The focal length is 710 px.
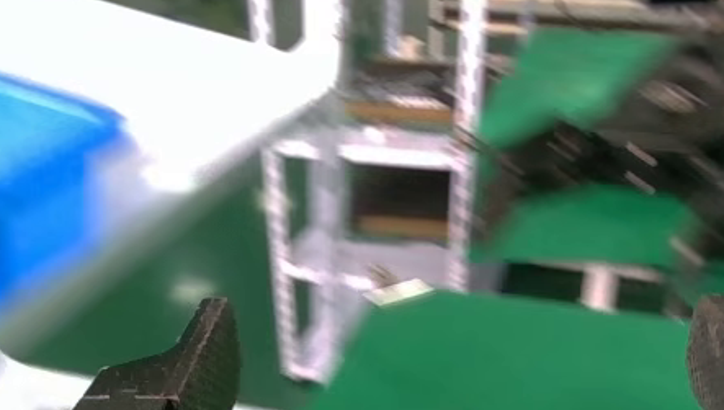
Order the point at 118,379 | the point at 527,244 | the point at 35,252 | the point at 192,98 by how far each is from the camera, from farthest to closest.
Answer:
the point at 527,244
the point at 192,98
the point at 35,252
the point at 118,379

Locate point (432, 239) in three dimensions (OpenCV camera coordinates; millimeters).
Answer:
(178, 89, 1784)

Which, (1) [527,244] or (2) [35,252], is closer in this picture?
(2) [35,252]

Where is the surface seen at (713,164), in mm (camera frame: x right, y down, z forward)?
(164, -19, 324)

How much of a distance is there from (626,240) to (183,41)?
40.76 inches

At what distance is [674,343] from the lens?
725 millimetres

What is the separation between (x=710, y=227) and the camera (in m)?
0.310

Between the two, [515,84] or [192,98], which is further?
[515,84]

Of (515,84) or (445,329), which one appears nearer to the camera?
(445,329)

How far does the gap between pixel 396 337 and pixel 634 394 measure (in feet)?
0.798

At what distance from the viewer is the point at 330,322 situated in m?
0.731

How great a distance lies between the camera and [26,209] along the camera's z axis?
0.298 meters

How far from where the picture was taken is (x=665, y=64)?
363 mm

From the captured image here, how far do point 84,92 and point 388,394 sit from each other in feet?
1.187

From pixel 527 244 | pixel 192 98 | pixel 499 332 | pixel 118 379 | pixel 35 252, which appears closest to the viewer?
pixel 118 379

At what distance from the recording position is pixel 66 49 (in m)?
0.629

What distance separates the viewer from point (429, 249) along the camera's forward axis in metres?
1.787

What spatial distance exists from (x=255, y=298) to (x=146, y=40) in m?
1.738

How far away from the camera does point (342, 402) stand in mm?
639

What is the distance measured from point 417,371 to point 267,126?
302mm

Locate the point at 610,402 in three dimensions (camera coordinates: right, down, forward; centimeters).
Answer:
(23.3, 18.5, 63.8)

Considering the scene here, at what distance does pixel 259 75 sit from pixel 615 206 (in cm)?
95.7

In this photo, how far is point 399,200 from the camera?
1.935 m
